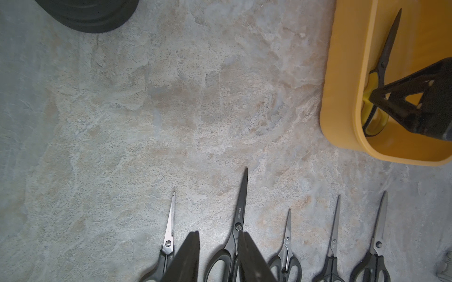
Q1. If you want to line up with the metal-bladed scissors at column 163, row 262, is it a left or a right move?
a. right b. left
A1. b. left

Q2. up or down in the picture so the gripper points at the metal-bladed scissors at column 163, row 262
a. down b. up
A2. a. down

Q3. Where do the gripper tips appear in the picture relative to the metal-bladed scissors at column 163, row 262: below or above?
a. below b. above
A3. b. above

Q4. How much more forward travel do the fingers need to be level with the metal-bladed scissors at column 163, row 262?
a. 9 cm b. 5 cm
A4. b. 5 cm

